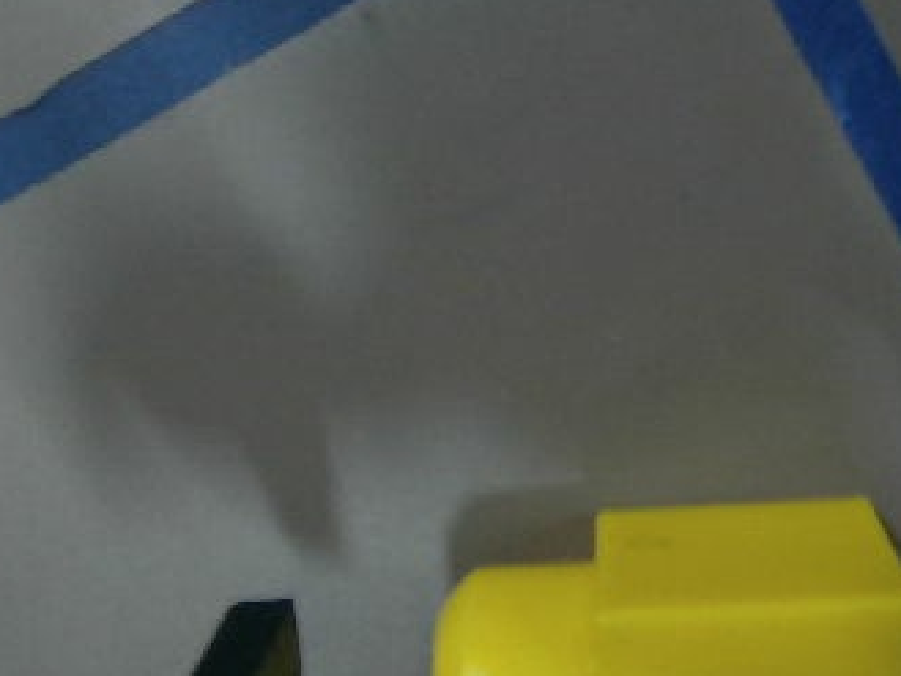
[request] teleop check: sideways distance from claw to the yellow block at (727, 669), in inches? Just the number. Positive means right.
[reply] 0.1
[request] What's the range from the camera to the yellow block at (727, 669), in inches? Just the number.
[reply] 5.7
